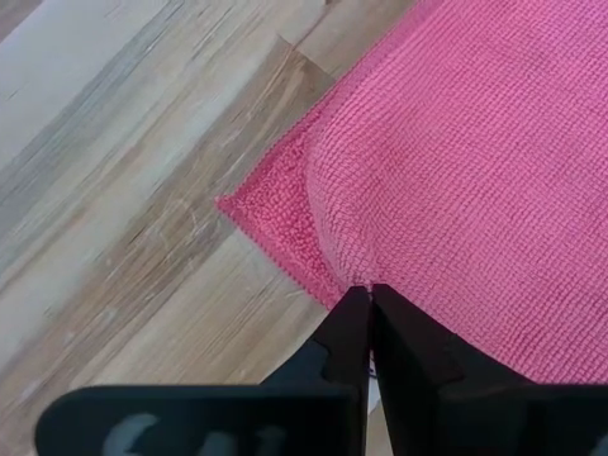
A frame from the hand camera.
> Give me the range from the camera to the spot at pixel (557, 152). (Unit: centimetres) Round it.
13 cm
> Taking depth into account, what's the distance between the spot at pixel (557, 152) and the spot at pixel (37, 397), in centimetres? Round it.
20 cm
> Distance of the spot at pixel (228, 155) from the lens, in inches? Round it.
6 in
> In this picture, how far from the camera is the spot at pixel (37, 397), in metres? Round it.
0.15 m
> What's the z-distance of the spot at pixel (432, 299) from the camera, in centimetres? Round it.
13 cm
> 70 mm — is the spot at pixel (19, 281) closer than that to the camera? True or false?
false
